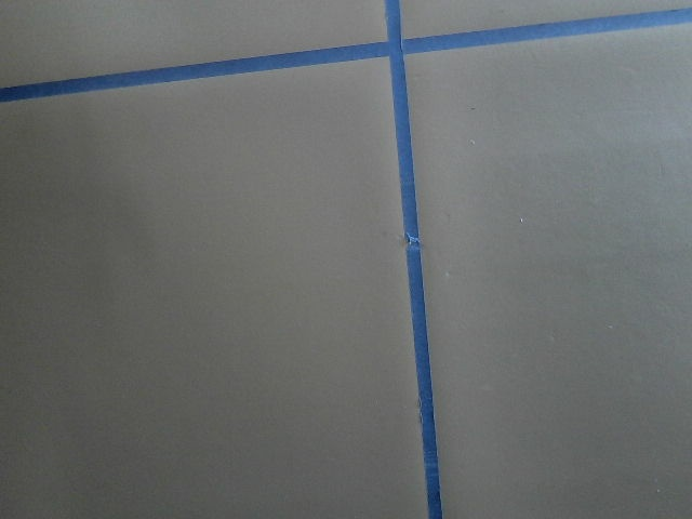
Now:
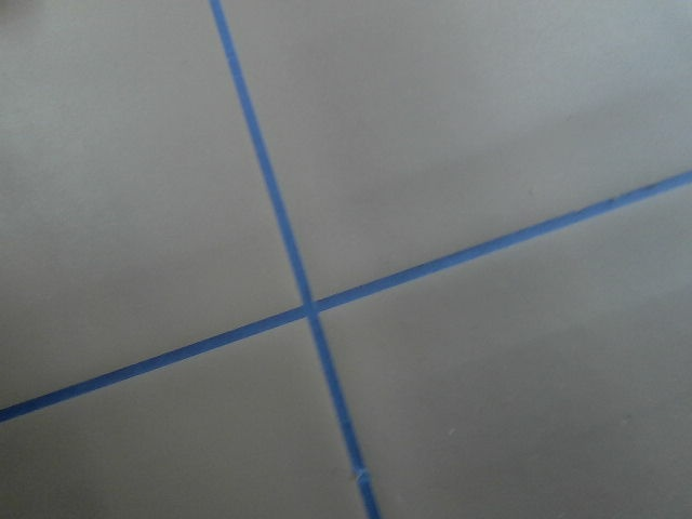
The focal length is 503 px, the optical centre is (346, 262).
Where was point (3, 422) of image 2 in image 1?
[22, 103]
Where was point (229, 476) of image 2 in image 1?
[270, 213]
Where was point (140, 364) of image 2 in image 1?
[187, 70]
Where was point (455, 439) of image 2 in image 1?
[523, 228]
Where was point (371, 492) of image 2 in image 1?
[418, 262]
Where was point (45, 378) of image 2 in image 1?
[75, 63]
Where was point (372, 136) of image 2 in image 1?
out of view
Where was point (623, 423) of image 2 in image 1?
out of view
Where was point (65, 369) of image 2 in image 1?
[99, 56]
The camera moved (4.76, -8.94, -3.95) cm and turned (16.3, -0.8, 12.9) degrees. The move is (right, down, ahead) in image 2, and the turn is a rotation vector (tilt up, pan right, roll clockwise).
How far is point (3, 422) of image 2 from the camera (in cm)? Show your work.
Same point in image 1: (22, 103)
Lens distortion: small
With the camera's turn undone = (22, 103) rotated by (-16.3, 0.8, -12.9) degrees = (30, 322)
Disparity in y = 322 − 422 = -100 px
Pixels from centre = 322 − 262 = 60 px
Depth = (focal length × move down − pixels from centre × move ahead) / disparity = (503 × (-8.94) − 60 × (-3.95)) / (-100) = (-4496.82 − (-237)) / (-100) = -4259.82 / (-100) = 42.6 cm
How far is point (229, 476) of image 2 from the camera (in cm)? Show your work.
Same point in image 1: (270, 213)
Lens distortion: small
With the camera's turn undone = (270, 213) rotated by (-16.3, 0.8, -12.9) degrees = (283, 374)
Disparity in y = 374 − 476 = -102 px
Pixels from centre = 374 − 262 = 112 px
Depth = (focal length × move down − pixels from centre × move ahead) / disparity = (503 × (-8.94) − 112 × (-3.95)) / (-102) = (-4496.82 − (-442.4)) / (-102) = -4054.42 / (-102) = 39.7 cm
